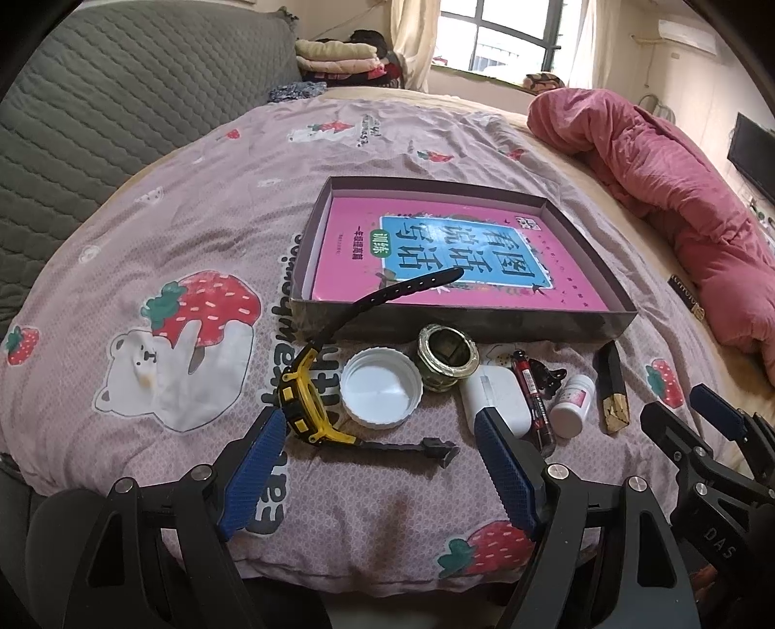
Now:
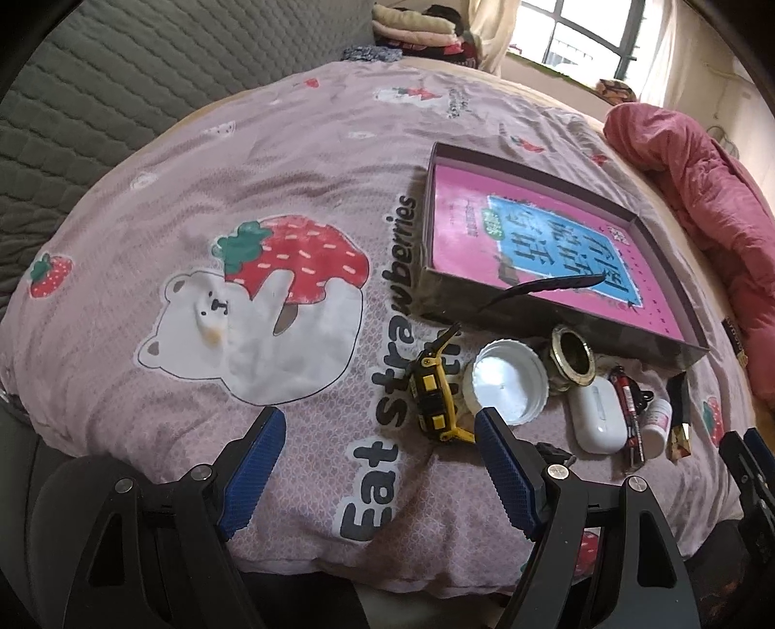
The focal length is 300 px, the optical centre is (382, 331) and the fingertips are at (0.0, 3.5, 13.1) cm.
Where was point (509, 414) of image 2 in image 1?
[390, 415]
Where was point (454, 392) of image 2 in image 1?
[333, 401]
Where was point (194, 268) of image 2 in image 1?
[129, 328]
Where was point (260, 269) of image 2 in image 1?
[178, 322]
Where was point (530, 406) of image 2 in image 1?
[409, 404]
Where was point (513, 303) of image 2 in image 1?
[391, 314]
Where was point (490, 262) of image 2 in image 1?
[371, 280]
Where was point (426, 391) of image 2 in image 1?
[286, 401]
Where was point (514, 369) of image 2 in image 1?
[392, 373]
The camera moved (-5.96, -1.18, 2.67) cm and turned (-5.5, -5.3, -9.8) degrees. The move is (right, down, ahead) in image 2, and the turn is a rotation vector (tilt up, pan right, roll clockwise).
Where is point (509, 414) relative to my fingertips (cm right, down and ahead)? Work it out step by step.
Match in image 1: (390, 415)
Lens distortion: too large to triangulate
Depth by eye ≈ 15.0 cm
Right of the camera ≈ 7.0 cm
Down from the camera ≈ 4.6 cm
From the fingertips = (right, down, depth) - fingertips = (7.0, 4.6, 15.0) - (0.0, 3.5, 13.1) = (7.0, 1.1, 1.9) cm
Between the fingers? no
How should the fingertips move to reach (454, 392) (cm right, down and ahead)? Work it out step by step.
Match in image 1: (333, 401)
Lens distortion: small
Corrected for the turn = (333, 401) rotated by (5.5, 5.3, 9.8) degrees = (353, 364)
Shift in x = 353 - 454 = -101 px
Pixels from centre = 353 - 382 = -29 px
Depth = (focal length * move right - pixels from centre * move ahead) / shift = (300 * (-5.96) - (-29) * 2.67) / (-101) = (-1788 - (-77.43)) / (-101) = -1710.57 / (-101) = 16.9 cm
Right of the camera ≈ 4.2 cm
Down from the camera ≈ 3.5 cm
From the fingertips = (right, down, depth) - fingertips = (4.2, 3.5, 16.9) - (0.0, 3.5, 13.1) = (4.2, 0.0, 3.8) cm
Between the fingers? no
